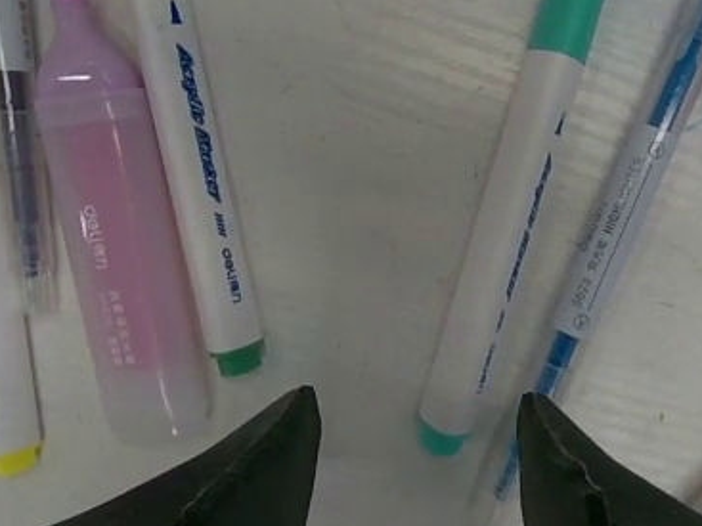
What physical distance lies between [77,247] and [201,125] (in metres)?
0.04

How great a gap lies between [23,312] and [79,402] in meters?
0.03

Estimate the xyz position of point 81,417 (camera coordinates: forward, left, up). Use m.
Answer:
(0.192, 0.066, -0.039)

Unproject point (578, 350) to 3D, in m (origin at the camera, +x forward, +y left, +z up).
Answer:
(0.168, -0.053, -0.020)

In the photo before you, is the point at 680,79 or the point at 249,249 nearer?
the point at 680,79

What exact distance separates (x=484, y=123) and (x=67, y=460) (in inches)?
5.19

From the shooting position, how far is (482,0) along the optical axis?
0.16 meters

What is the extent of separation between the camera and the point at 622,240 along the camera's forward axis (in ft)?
0.53

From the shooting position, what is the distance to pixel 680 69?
157mm

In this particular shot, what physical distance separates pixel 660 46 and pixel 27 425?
17.1cm

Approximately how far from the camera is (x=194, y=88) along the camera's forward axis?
0.558ft

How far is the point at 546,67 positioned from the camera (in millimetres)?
160

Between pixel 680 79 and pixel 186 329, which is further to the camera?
pixel 186 329

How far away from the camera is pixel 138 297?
0.17m

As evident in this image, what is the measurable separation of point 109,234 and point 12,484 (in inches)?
2.99

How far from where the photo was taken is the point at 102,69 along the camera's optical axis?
168 mm

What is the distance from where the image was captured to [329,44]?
0.17 meters

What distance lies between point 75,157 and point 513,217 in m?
0.10

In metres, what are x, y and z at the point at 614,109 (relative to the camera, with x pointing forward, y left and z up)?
(0.162, -0.058, 0.034)

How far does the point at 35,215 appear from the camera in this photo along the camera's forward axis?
18.2cm
